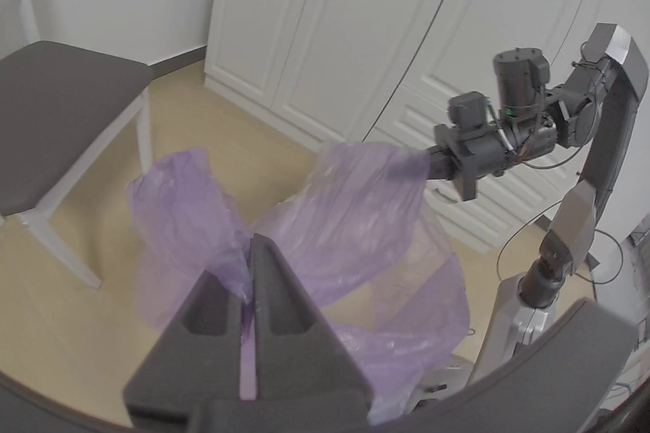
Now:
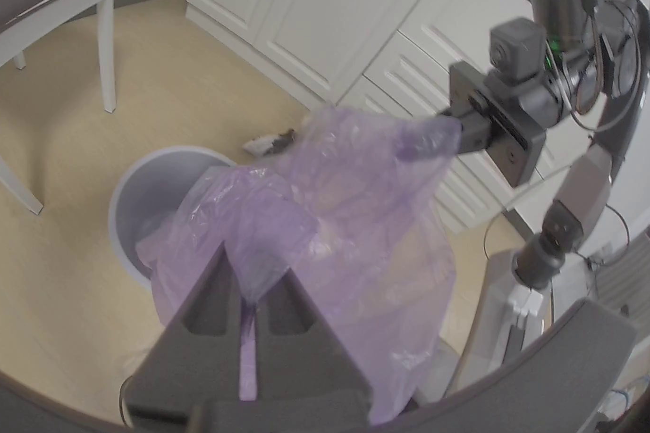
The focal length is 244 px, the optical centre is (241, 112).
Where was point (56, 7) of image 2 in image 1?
[106, 127]
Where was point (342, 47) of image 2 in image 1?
[352, 104]
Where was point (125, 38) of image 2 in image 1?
[153, 115]
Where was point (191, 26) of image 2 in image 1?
[210, 94]
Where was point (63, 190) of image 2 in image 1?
[119, 266]
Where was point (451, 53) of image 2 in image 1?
[452, 96]
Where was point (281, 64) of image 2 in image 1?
[298, 124]
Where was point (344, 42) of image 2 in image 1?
[353, 100]
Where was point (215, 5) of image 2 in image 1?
[231, 75]
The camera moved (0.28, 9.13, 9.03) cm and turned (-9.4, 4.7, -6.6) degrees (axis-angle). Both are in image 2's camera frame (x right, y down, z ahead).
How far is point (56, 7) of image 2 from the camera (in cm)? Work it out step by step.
Match in image 1: (106, 127)
Lens distortion: too large to triangulate
Depth ≈ 29.9 cm
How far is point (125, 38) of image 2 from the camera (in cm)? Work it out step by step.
Match in image 1: (153, 115)
Lens distortion: too large to triangulate
Depth ≈ 88.5 cm
